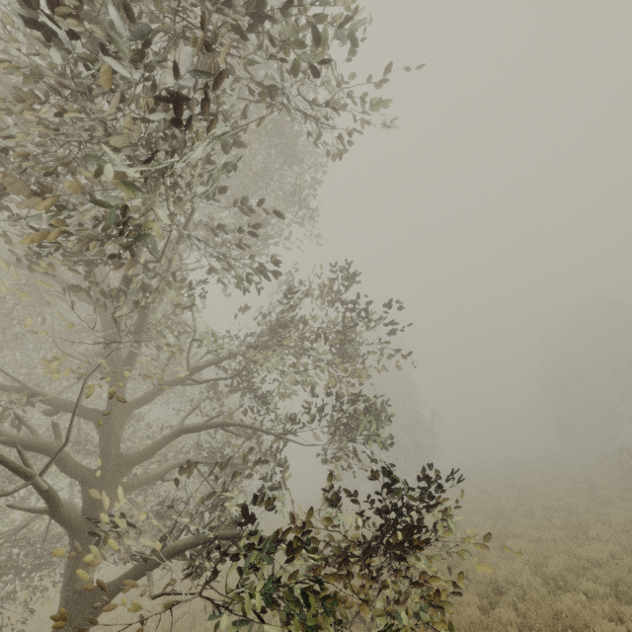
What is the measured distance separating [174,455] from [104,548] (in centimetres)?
195

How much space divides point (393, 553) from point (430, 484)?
3.96ft

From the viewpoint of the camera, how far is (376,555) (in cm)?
468

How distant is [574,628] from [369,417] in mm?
6101

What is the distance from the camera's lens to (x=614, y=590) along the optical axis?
7.48m

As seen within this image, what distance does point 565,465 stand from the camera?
2869 centimetres

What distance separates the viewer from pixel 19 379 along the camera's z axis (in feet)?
19.5

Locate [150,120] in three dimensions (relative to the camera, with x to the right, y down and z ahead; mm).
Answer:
(-1286, -1516, 2457)

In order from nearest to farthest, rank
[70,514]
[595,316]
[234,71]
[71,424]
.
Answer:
[234,71], [71,424], [70,514], [595,316]

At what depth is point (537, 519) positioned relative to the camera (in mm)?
13609

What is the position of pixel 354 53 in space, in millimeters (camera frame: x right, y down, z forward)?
(494, -3406, 4105)

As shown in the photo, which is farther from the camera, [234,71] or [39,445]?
[39,445]

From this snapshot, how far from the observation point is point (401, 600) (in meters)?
4.19

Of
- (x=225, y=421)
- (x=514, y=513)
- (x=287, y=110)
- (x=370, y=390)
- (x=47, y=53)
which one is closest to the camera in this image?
(x=47, y=53)

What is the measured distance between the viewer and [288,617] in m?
3.75

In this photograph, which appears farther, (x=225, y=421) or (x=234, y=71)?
(x=225, y=421)

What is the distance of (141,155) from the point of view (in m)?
3.03

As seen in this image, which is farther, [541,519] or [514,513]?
[514,513]
